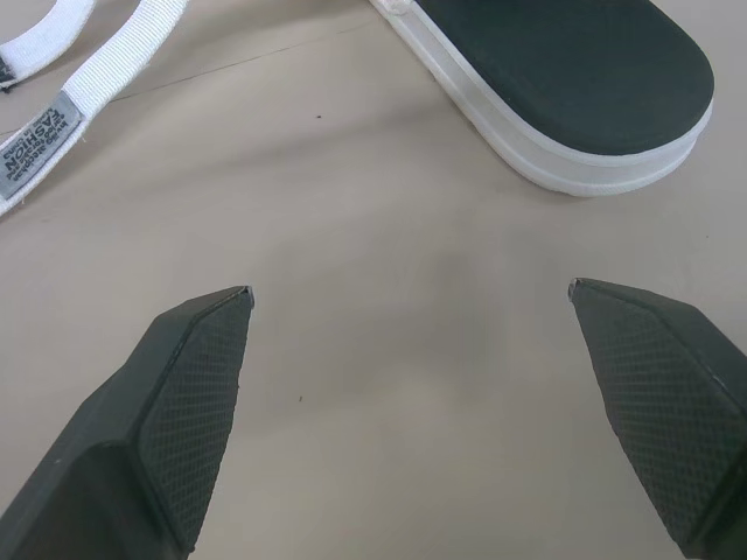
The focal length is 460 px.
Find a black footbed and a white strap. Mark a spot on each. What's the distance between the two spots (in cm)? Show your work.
Black footbed: pixel (602, 75), depth ≈ 14.6 cm
White strap: pixel (29, 154), depth ≈ 16.1 cm
Gap in the image plane ≈ 19.7 cm
Depth gap = 16.1 − 14.6 = 1.5 cm
Total distance = √(gap in the image plane² + depth gap²) = √(19.7² + 1.5²) = 19.8 cm
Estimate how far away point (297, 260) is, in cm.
14.9
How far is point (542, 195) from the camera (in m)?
0.156
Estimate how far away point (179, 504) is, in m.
0.064
